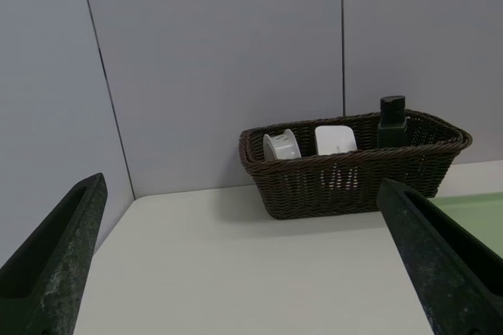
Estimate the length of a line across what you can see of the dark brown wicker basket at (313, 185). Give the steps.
True size ~ 25.9 cm
Edges: (251, 175), (459, 152)
Apparent size = sqrt((459 - 251)**2 + (175 - 152)**2) = 209 px
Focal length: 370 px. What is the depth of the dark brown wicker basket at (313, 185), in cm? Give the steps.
Depth = focal length * true size / apparent size = 370 * 25.9 / 209 = 45.9 cm
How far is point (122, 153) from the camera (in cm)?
68.0
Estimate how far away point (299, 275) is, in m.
0.400
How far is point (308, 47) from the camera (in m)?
0.585
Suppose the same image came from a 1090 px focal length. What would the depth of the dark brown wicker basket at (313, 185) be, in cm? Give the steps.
Depth = focal length * true size / apparent size = 1090 * 25.9 / 209 = 135.1 cm
